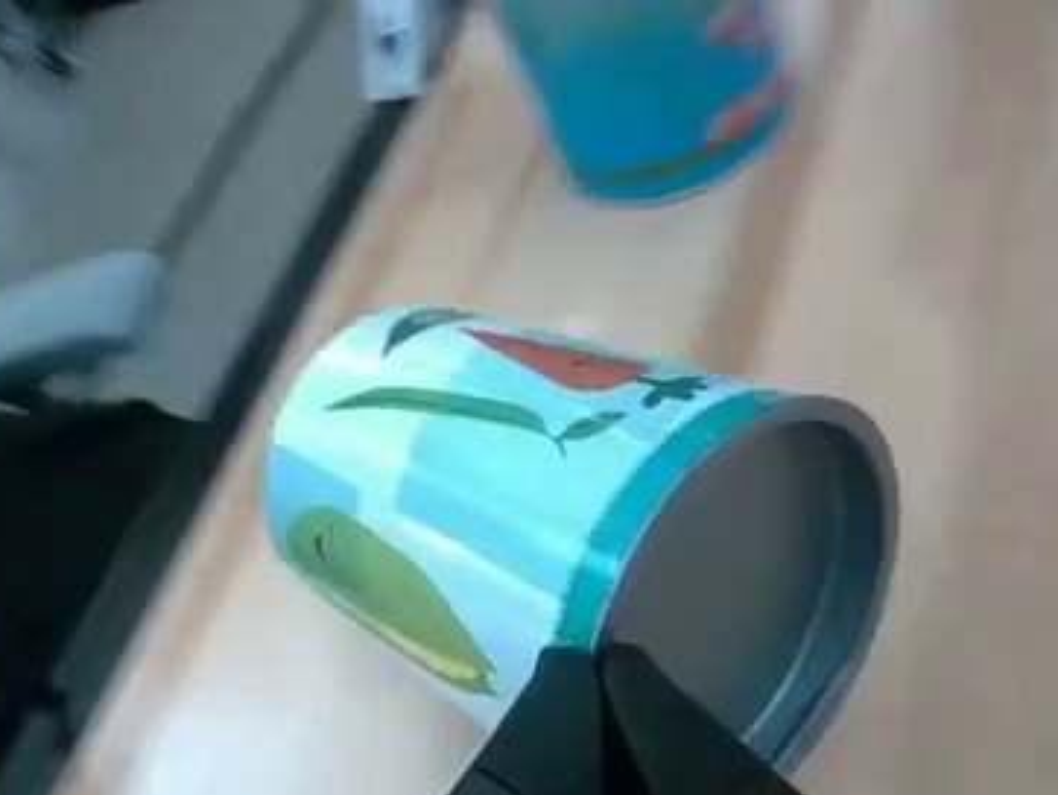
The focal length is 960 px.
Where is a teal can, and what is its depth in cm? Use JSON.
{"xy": [659, 71], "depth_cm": 21.9}
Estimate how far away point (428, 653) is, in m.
0.135
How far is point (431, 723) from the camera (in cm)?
20.1
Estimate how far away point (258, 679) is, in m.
0.228
